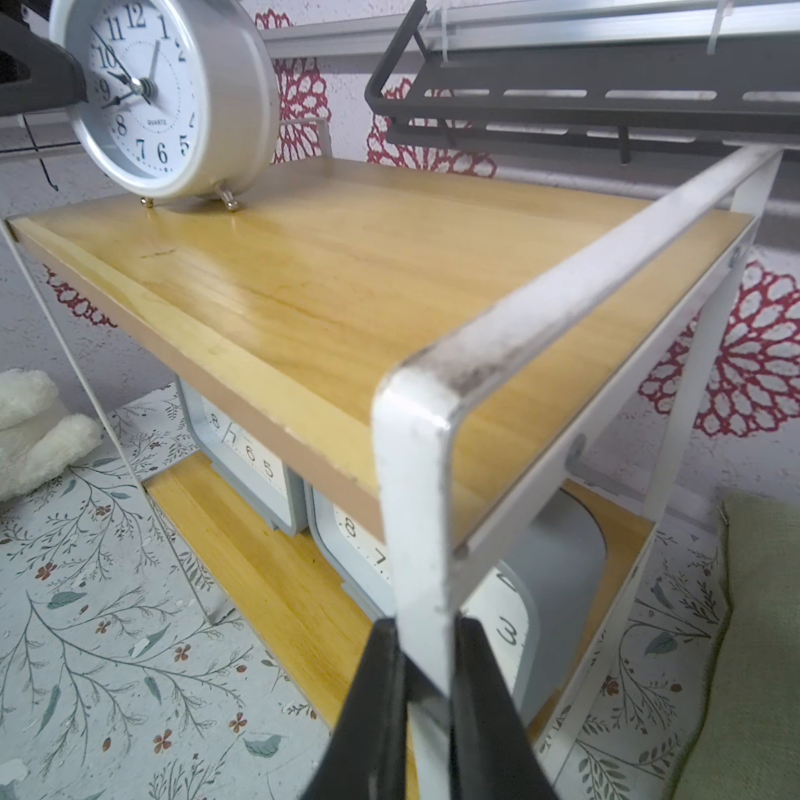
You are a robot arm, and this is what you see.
<question>Measure the sideways offset of the white dial seen at (177, 115) from the jaws. (in millimetres) Roughly is fine.</question>
<answer>114 mm left</answer>
<question>As seen by the hand camera, should the hand move up or down to line up on the white dial seen at (177, 115)?</question>
<answer>up</answer>
<question>Distance the end effector must still advance to come level with the white dial seen at (177, 115), in millimetres? Roughly is fine.</question>
<answer>approximately 166 mm</answer>
